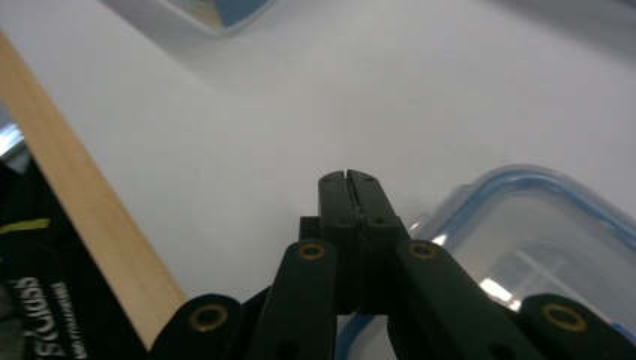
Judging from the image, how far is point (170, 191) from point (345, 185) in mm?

approx. 101 millimetres

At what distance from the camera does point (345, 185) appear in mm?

approx. 110 millimetres

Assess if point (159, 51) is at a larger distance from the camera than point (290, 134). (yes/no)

yes

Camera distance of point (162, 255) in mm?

approx. 153 millimetres

